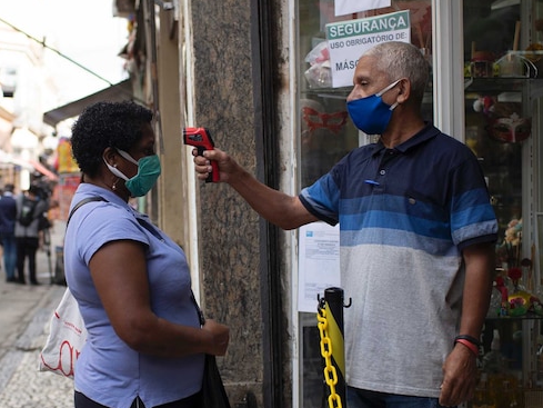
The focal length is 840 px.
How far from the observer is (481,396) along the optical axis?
3.64m

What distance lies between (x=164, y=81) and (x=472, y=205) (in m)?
7.22

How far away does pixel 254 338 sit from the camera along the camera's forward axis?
147 inches

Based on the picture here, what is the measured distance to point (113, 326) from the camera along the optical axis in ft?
7.36

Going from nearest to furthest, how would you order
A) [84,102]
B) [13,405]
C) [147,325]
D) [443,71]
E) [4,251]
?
[147,325], [443,71], [13,405], [84,102], [4,251]

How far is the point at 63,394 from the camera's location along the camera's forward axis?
22.8 ft

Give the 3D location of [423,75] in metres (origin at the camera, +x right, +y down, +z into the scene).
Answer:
(0.48, -0.41, 2.72)

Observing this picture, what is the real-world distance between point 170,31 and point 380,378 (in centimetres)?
641

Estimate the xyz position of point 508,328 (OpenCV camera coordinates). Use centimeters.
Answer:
(102, 54, 374)

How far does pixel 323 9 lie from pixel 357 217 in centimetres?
136

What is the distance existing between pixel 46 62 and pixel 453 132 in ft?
217

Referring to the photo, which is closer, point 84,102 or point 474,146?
point 474,146

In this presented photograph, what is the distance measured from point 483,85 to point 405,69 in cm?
106

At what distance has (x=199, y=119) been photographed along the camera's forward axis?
12.0 ft

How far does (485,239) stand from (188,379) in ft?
3.13

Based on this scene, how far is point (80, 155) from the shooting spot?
8.22 ft

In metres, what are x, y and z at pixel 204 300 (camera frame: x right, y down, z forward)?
(-0.29, 0.42, 3.67)

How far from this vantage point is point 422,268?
8.41ft

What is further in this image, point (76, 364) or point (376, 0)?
point (376, 0)

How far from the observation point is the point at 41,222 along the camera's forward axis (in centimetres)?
1646

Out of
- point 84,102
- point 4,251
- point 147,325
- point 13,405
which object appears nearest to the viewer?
point 147,325

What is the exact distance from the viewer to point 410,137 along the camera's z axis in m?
2.67

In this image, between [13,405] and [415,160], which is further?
[13,405]
